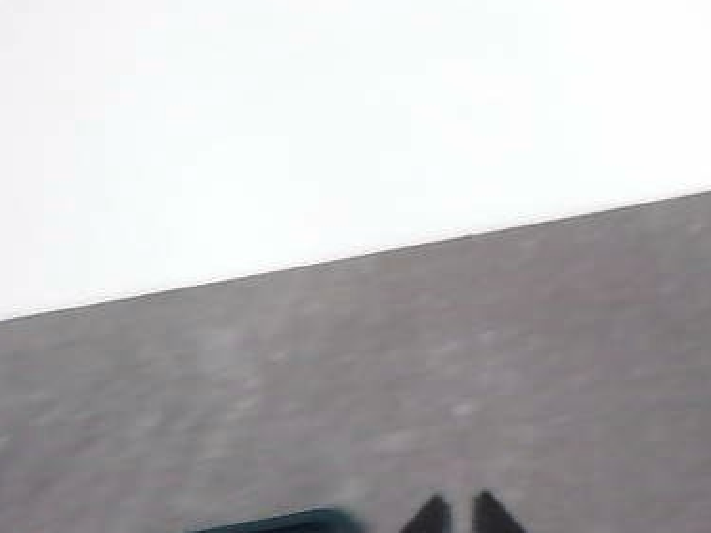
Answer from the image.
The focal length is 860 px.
- proximity winner the spot at pixel (232, 476) vs the spot at pixel (33, 8): The spot at pixel (232, 476)
- far object the spot at pixel (348, 488) vs the spot at pixel (423, 356): The spot at pixel (423, 356)
- sensor-to-spot at pixel (608, 138) distance: 71 cm
- measured depth of the spot at pixel (228, 69): 73 cm
- sensor-to-spot at pixel (696, 134) distance: 70 cm
